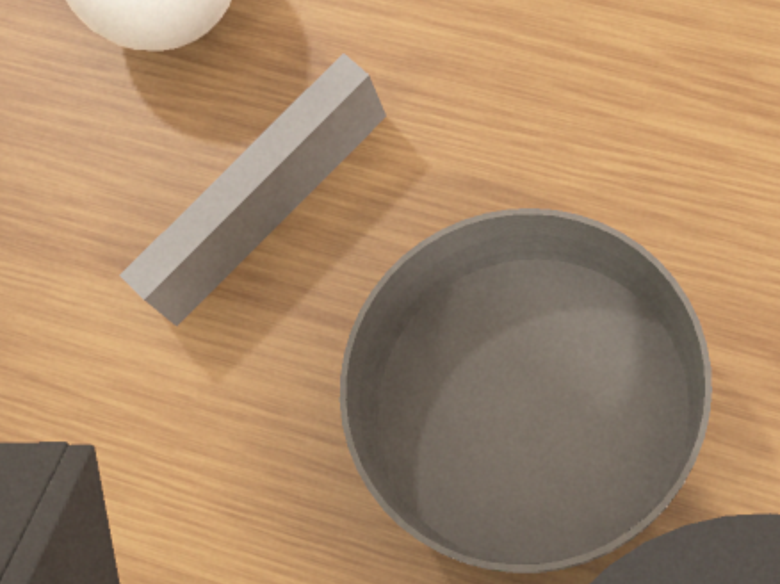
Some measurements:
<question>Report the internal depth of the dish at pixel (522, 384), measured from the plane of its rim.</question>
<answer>22 mm</answer>
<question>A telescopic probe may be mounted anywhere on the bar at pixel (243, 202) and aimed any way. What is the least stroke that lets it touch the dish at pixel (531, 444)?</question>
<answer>39 mm</answer>
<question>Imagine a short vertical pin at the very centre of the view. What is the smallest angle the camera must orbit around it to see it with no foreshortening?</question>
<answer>70 degrees</answer>
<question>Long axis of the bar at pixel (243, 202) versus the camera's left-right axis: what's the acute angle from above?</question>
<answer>45 degrees</answer>
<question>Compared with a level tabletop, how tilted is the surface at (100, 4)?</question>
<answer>62 degrees</answer>
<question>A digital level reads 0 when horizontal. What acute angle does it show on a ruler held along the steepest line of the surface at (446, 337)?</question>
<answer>0 degrees</answer>
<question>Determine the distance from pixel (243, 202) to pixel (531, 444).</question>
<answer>83 mm</answer>
